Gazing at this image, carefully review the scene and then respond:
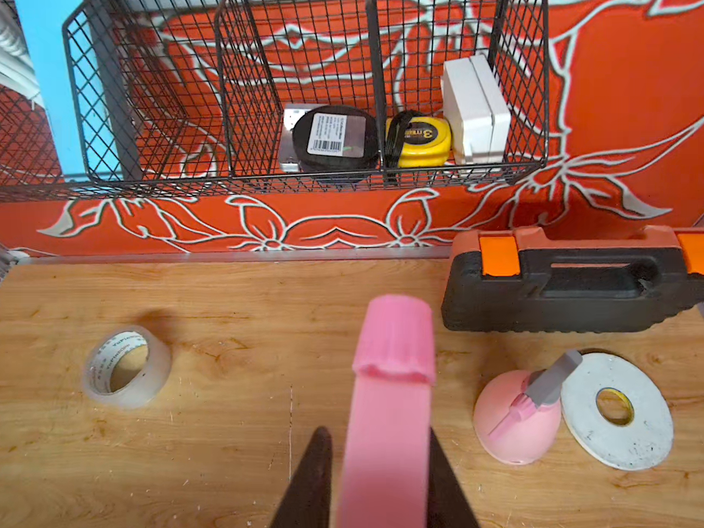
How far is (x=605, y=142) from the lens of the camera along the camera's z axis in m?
0.429

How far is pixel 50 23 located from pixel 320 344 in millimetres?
420

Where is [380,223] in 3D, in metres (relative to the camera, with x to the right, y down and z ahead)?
(0.048, -0.062, 0.581)

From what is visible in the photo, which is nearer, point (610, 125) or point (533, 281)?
point (533, 281)

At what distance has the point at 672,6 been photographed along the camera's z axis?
0.305 m

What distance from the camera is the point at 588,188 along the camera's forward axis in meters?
0.490

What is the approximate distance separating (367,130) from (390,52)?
0.318ft

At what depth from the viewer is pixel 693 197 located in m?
0.487

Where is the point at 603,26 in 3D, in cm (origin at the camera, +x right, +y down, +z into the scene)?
(24.5, -21.5, 32.4)

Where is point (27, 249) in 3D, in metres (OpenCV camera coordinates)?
(-0.582, -0.026, 0.693)

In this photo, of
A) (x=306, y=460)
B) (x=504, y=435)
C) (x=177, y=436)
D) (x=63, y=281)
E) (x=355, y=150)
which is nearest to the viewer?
(x=306, y=460)

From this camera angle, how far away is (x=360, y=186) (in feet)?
1.047

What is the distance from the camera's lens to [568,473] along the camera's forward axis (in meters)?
0.415

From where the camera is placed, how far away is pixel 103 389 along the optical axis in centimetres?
51.8

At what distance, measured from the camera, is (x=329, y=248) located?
0.634 metres

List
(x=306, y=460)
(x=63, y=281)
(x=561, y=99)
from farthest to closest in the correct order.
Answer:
1. (x=63, y=281)
2. (x=561, y=99)
3. (x=306, y=460)

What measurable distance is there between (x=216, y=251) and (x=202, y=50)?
0.348 metres

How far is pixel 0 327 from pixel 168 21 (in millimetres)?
561

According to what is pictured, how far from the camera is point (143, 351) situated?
56.1cm

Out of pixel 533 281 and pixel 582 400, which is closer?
pixel 533 281

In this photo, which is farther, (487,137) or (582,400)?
(582,400)

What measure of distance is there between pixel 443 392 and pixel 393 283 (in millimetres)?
167

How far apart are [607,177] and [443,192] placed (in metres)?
0.224
